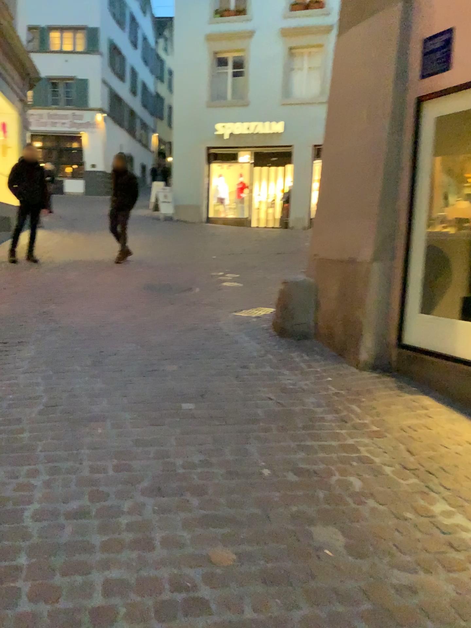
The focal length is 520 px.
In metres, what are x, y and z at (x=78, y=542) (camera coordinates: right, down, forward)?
(-0.54, 0.82, 1.80)

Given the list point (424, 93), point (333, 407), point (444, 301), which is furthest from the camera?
point (444, 301)

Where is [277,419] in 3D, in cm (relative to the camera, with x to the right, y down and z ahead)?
(24, 64, 294)

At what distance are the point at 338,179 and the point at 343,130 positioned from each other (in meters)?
0.40

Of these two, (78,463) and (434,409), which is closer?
(78,463)

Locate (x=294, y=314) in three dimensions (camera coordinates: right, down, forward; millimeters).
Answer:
(532, 61, 4621)

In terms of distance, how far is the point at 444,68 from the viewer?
353 cm

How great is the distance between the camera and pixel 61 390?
3074 mm

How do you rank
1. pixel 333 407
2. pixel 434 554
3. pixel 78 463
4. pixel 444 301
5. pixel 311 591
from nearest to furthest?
1. pixel 311 591
2. pixel 434 554
3. pixel 78 463
4. pixel 333 407
5. pixel 444 301

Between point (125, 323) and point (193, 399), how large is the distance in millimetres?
1618

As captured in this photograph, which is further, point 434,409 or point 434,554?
point 434,409

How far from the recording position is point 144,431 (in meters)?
2.65

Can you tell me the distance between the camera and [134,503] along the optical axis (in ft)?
6.76

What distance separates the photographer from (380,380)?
374 cm

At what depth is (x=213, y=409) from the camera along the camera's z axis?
2.99 m

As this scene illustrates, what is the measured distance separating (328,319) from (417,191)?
4.03 feet

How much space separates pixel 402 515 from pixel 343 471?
1.18 ft

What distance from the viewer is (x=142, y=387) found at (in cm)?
320

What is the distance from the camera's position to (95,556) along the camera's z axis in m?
1.74

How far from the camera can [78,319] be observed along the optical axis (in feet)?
15.0

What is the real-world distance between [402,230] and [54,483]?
295 centimetres

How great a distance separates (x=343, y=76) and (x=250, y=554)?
381 cm

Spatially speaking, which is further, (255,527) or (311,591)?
(255,527)
